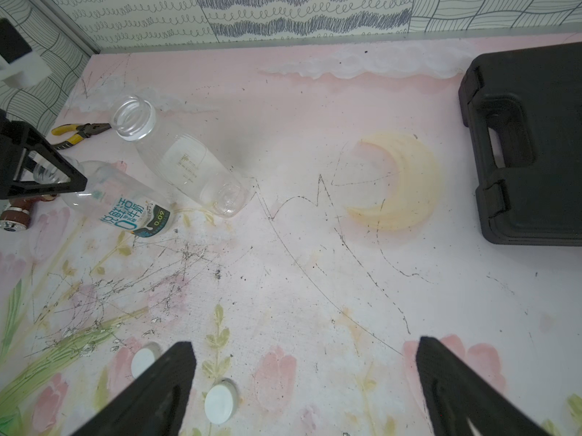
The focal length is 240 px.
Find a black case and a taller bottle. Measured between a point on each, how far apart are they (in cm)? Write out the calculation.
Black case: at (564, 100), depth ≈ 28.1 cm
Taller bottle: at (173, 153), depth ≈ 26.1 cm
Gap across the image ≈ 44.4 cm
Depth gap = 28.1 - 26.1 = 2.0 cm
Distance = √(gap across the image² + depth gap²) = √(44.4² + 2.0²) = 44.4 cm
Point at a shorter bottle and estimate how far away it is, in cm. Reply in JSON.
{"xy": [115, 200], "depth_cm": 31.1}
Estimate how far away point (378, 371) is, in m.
0.29
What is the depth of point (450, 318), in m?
0.29
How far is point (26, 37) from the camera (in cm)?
55.8
